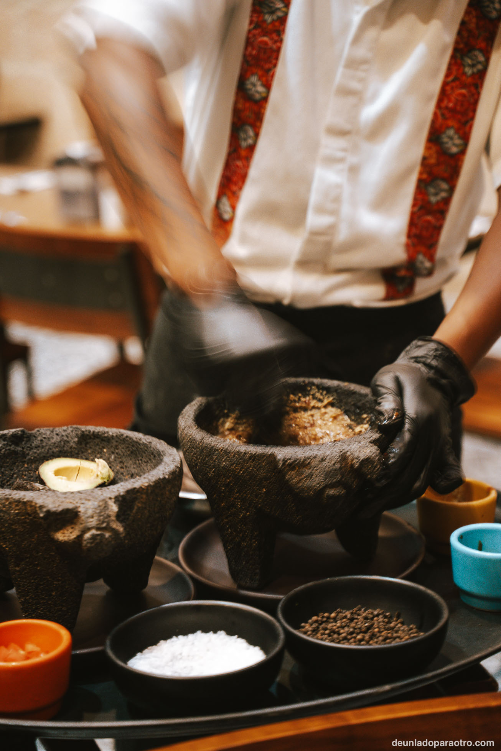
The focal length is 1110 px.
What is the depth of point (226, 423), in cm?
103.3
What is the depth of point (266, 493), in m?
0.938
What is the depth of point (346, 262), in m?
1.166
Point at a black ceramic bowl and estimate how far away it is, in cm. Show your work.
Pixel: (191, 624)
Opposite edges: (111, 661), (284, 643)
Apparent span = sqrt((284 - 111)^2 + (661 - 643)^2) = 174 px
Actual span ≈ 13.5 cm
Distance from the camera = focal length * actual span / apparent span = 1110 * 13.5 / 174 = 86.1 cm
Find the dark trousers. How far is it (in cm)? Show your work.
Pixel: (330, 354)
Opposite edges: (141, 388), (443, 316)
Apparent span = sqrt((443 - 141)^2 + (388 - 316)^2) = 310 px
Actual span ≈ 35.0 cm
Distance from the camera = focal length * actual span / apparent span = 1110 * 35.0 / 310 = 125.3 cm
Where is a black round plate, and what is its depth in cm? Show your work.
Pixel: (300, 559)
Opposite edges: (183, 566), (422, 550)
Apparent span = sqrt((422 - 183)^2 + (566 - 550)^2) = 240 px
Actual span ≈ 22.0 cm
Distance from the camera = focal length * actual span / apparent span = 1110 * 22.0 / 240 = 101.8 cm
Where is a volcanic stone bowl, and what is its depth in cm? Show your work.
Pixel: (285, 480)
Opposite edges: (206, 494), (382, 461)
Apparent span = sqrt((382 - 206)^2 + (494 - 461)^2) = 179 px
Actual span ≈ 15.3 cm
Distance from the camera = focal length * actual span / apparent span = 1110 * 15.3 / 179 = 94.9 cm
